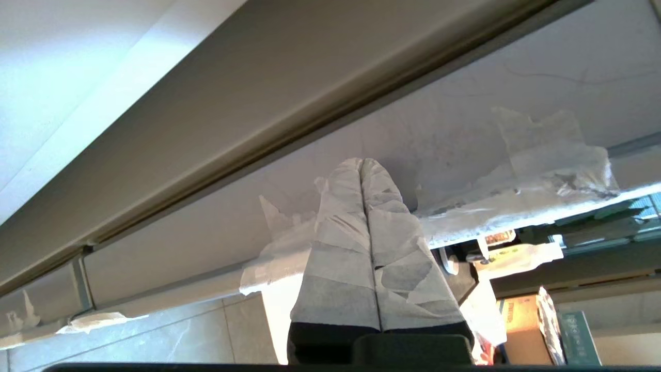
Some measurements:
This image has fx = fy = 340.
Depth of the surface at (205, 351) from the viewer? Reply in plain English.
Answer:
The surface at (205, 351) sits about 46.0in away.
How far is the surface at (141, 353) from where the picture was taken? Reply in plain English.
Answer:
The camera is 39.6in from the surface at (141, 353).
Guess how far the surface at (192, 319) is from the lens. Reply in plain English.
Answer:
Roughly 46.2in from the viewpoint.
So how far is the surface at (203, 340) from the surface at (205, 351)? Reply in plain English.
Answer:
It comes to 1.4in.
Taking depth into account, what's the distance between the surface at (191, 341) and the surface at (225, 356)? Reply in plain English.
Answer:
Roughly 5.2in.
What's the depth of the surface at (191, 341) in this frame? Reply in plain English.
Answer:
About 45.0in.
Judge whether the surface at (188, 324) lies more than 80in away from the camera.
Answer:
no
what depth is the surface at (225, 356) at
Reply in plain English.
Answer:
Somewhere near 46.7in.
